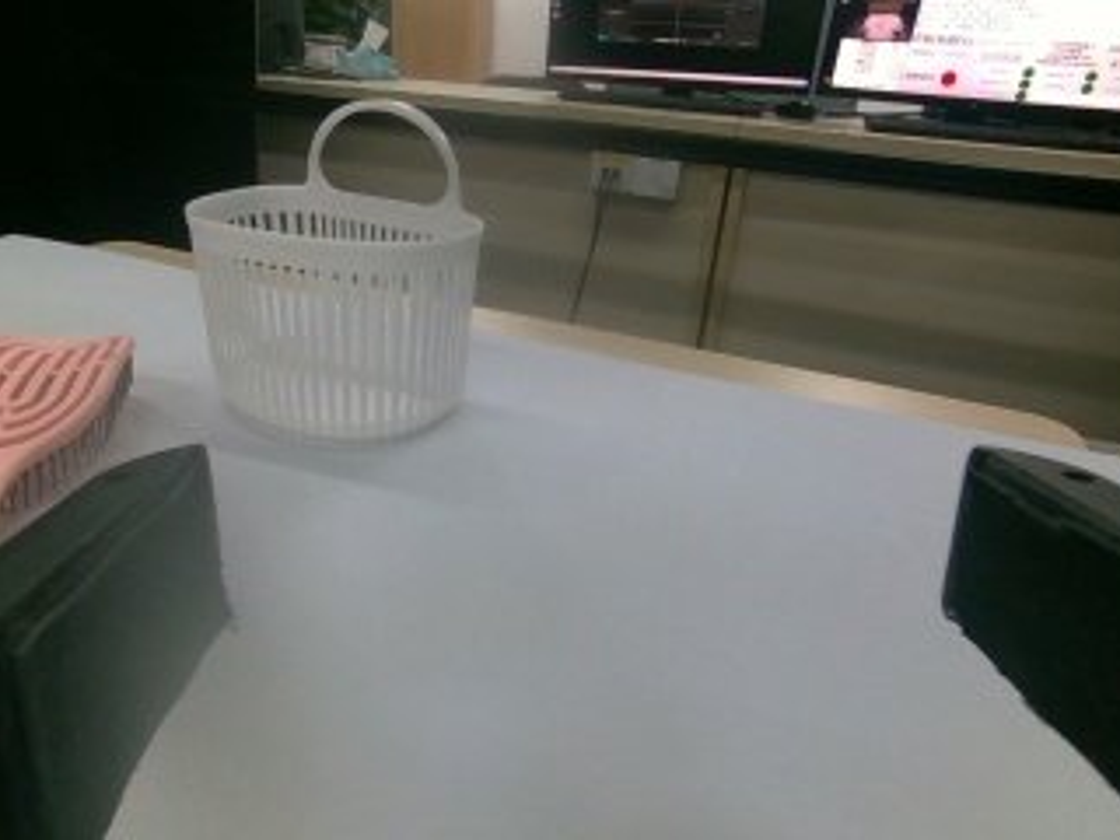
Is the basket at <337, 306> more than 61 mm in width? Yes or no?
Yes

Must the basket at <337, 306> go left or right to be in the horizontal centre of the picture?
Right

